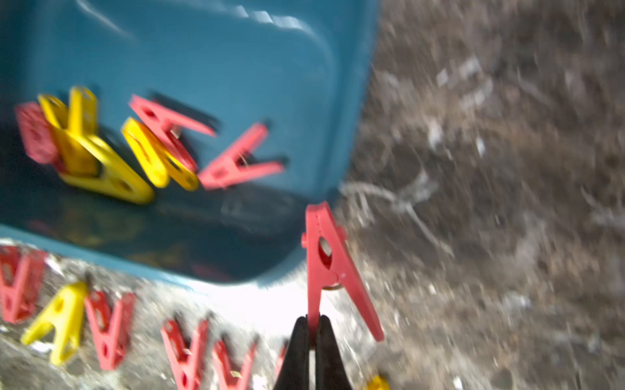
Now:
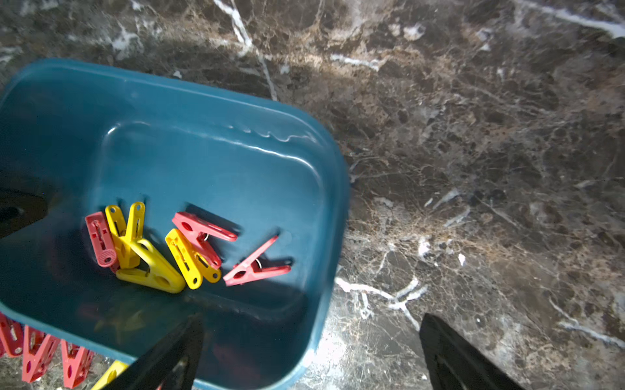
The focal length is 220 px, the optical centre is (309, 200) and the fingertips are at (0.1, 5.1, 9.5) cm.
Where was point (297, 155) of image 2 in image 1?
[301, 23]
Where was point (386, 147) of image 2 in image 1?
[392, 8]
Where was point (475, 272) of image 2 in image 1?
[495, 163]
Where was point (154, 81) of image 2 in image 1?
out of view
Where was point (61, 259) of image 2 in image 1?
out of view
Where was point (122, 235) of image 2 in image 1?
[66, 128]
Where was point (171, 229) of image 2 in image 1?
[128, 118]
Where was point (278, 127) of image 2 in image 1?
out of view
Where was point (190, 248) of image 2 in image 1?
[155, 142]
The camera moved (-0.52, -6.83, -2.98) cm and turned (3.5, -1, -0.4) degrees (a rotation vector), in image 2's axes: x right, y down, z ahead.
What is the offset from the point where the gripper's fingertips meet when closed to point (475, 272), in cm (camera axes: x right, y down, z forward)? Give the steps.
Same point in image 1: (495, 163)
Lens distortion: small
Corrected for the turn = (495, 163) rotated by (-3.5, 1, 0.4) degrees = (500, 178)
Shift in y = 178 - 272 = -94 px
Pixels from centre = 178 - 200 = -22 px
Depth = (focal length * move down - pixels from centre * move ahead) / shift = (220 * (-6.83) - (-22) * (-2.98)) / (-94) = (-1502.6 - 65.56) / (-94) = -1568.16 / (-94) = 16.7 cm
Right of the camera ≈ 12.7 cm
Down from the camera ≈ 5.2 cm
From the fingertips = (right, down, depth) - fingertips = (12.7, 5.2, 16.7) - (0.1, 5.1, 9.5) = (12.6, 0.1, 7.2) cm
Is that point where the fingertips would close? no
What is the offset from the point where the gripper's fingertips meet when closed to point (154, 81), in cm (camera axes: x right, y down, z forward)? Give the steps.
Same point in image 1: out of view, so can't triangulate
Depth ≈ 13.2 cm
Right of the camera ≈ -9.3 cm
Down from the camera ≈ -6.7 cm
From the fingertips = (right, down, depth) - fingertips = (-9.3, -6.7, 13.2) - (0.1, 5.1, 9.5) = (-9.4, -11.8, 3.7) cm
Is that point where the fingertips would close? no
